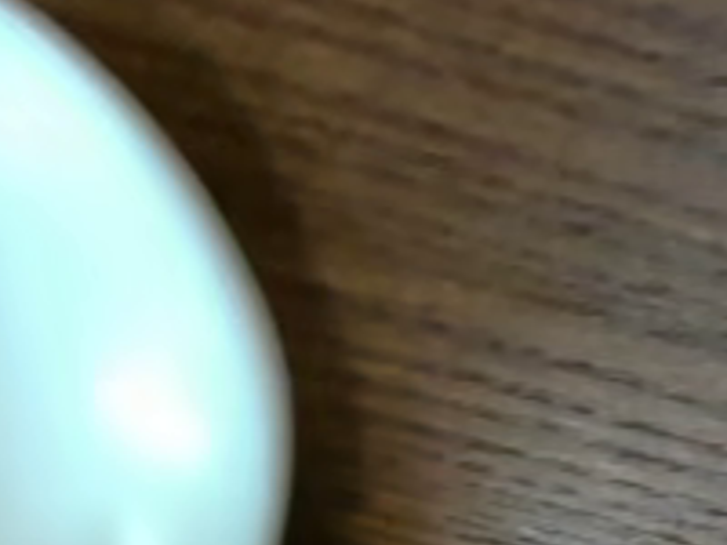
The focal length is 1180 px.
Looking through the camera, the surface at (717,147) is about 8 cm away.
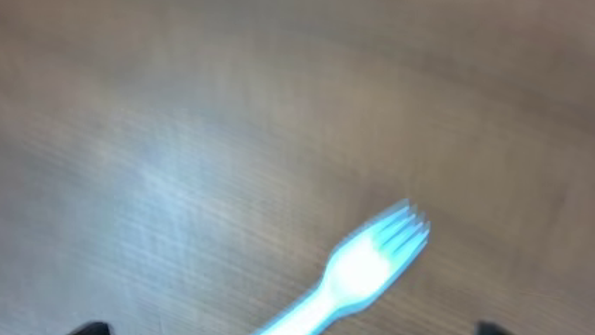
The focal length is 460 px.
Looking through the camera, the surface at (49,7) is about 26 cm away.
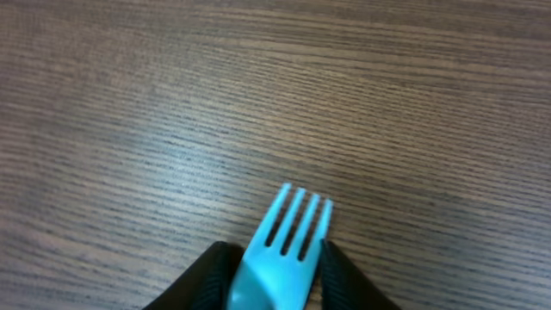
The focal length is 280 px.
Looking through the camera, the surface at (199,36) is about 12 cm away.
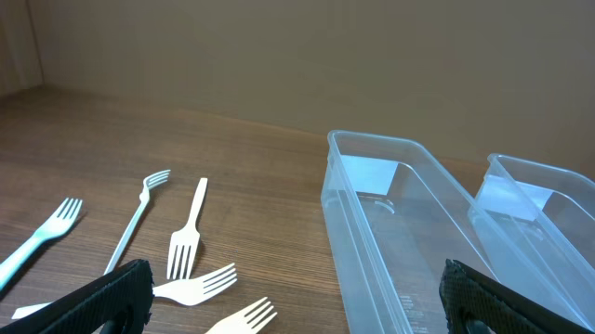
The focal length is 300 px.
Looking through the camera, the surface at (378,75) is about 56 cm away.
